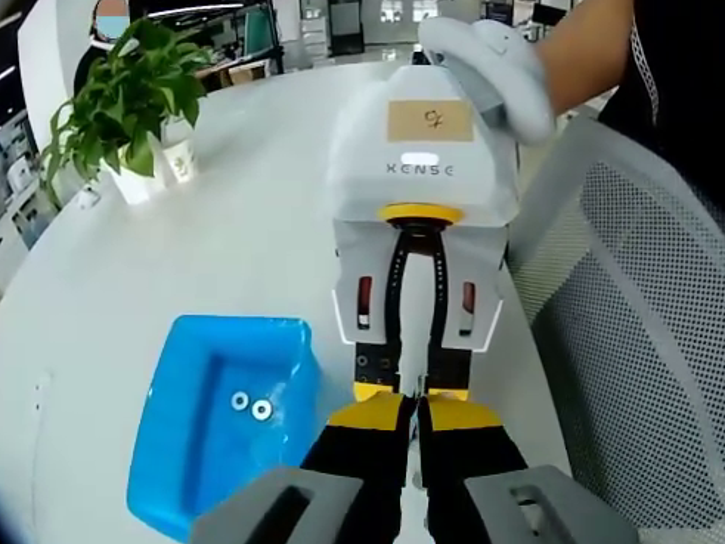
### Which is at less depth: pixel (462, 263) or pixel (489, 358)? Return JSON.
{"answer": "pixel (462, 263)"}

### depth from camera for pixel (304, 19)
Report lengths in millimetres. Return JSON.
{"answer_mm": 4322}

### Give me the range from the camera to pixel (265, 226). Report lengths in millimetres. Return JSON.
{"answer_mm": 380}

